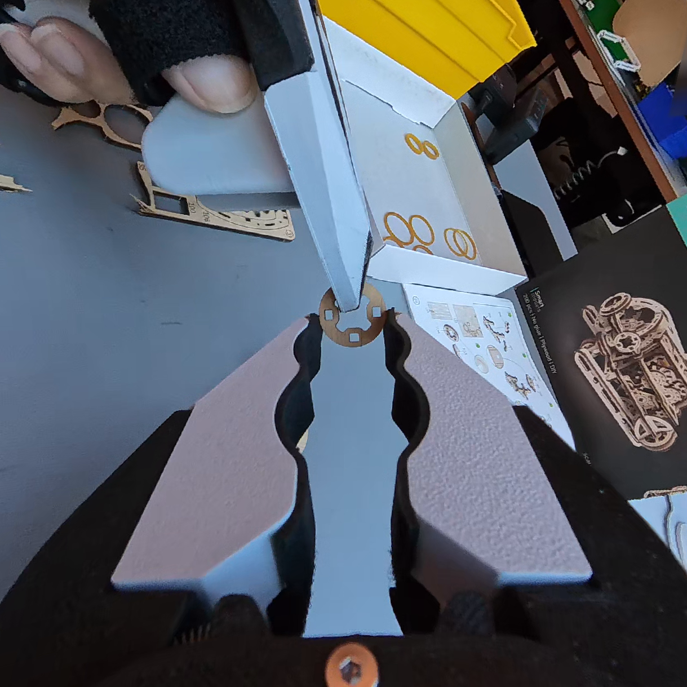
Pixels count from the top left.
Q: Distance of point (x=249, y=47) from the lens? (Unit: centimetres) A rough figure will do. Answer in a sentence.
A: From the viewpoint of this photo, point (x=249, y=47) is 11 centimetres away.
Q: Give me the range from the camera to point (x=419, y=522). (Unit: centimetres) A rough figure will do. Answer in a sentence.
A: The range from the camera to point (x=419, y=522) is 7 centimetres.
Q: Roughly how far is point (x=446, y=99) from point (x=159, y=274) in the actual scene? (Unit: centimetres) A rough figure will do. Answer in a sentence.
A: Between point (x=446, y=99) and point (x=159, y=274), the distance is 33 centimetres.
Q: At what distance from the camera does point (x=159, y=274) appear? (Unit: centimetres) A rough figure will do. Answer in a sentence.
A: The camera is separated from point (x=159, y=274) by 20 centimetres.
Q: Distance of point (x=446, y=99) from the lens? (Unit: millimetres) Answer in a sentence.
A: The range from the camera to point (x=446, y=99) is 413 millimetres.
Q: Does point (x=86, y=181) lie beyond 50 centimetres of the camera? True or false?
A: False.
